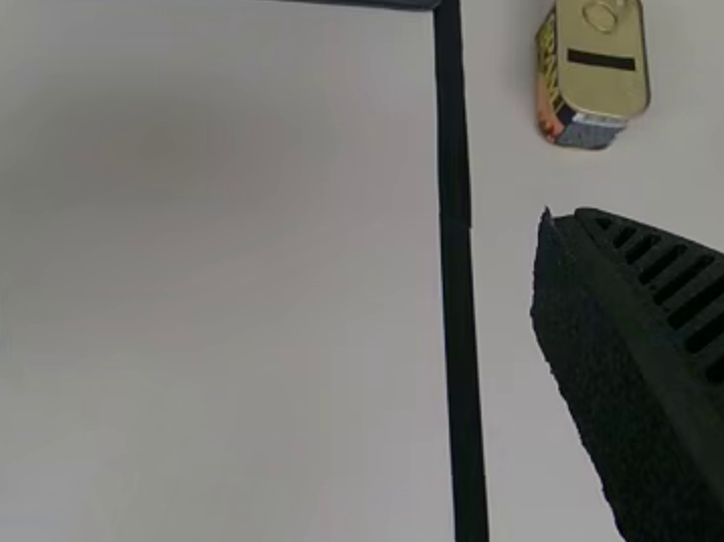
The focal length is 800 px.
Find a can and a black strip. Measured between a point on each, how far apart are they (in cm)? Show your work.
Can: pixel (591, 51), depth ~ 48.2 cm
Black strip: pixel (451, 114), depth ~ 50.8 cm
Offset across the image ~ 8.8 cm
Depth offset = 50.8 - 48.2 = 2.6 cm
Distance = sqrt(offset across the image**2 + depth offset**2) = sqrt(8.8**2 + 2.6**2) = 9.2 cm
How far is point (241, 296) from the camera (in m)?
0.446
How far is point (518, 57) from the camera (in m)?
0.532
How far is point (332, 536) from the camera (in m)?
0.396
